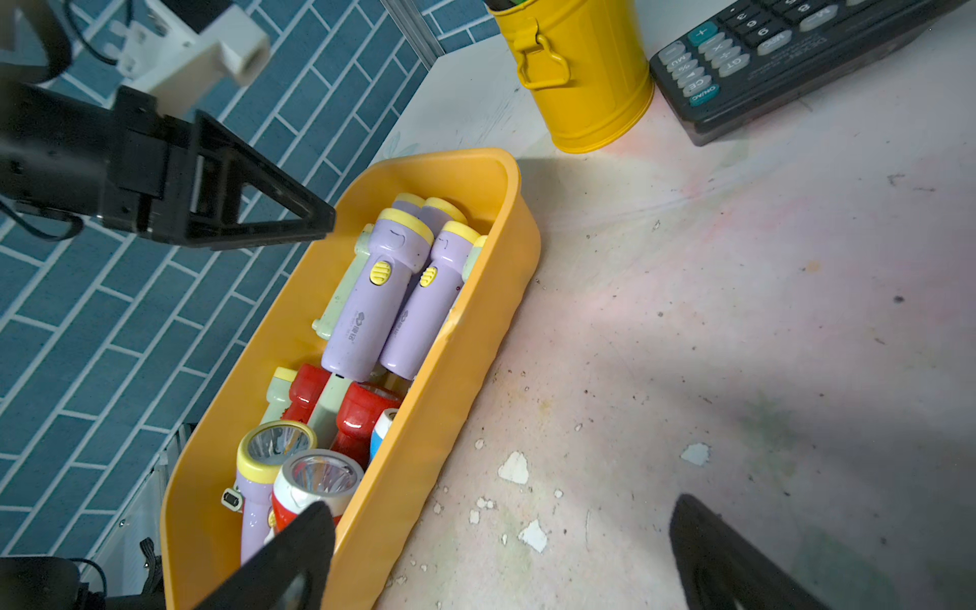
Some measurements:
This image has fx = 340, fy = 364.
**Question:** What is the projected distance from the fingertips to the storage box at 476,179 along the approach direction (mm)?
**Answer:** 230

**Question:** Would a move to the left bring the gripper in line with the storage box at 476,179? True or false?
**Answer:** true

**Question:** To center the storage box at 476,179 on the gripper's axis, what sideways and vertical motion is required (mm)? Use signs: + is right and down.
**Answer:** -15, -57

